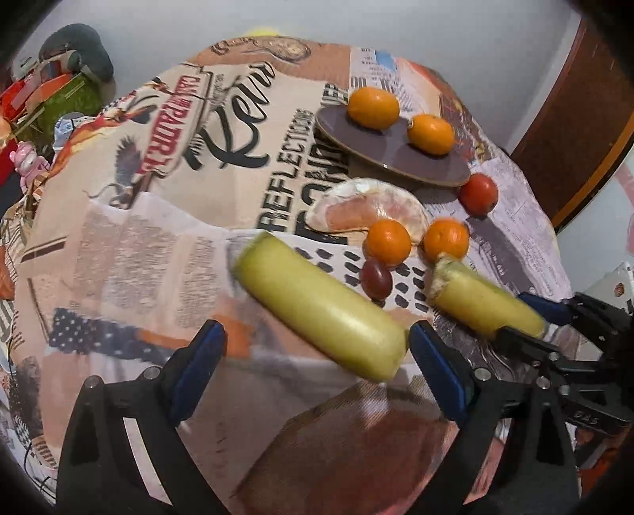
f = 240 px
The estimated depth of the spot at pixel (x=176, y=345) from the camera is 11.5 cm.
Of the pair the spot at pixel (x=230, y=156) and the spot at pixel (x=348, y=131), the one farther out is the spot at pixel (x=348, y=131).
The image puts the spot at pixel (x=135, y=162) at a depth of 17.8 cm.
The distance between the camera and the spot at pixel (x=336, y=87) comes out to 34.1 cm.
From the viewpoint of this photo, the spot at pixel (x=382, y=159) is 23.7 cm away.
